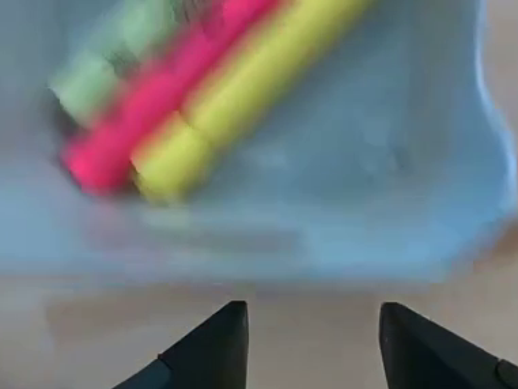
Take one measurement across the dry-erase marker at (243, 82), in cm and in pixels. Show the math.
True size ≈ 2.0 cm
Opposite edges: (223, 63), (268, 106)
Size in the image = √((268 - 223)² + (106 - 63)²) = 62 px
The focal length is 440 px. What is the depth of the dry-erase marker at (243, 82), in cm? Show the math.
Depth = focal length × true size / size in the image = 440 × 2.0 / 62 = 14.2 cm
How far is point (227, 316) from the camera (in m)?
0.09
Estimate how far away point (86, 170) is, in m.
0.15
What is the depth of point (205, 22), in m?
0.14
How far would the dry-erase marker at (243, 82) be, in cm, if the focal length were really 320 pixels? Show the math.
Depth = focal length × true size / size in the image = 320 × 2.0 / 62 = 10.3 cm
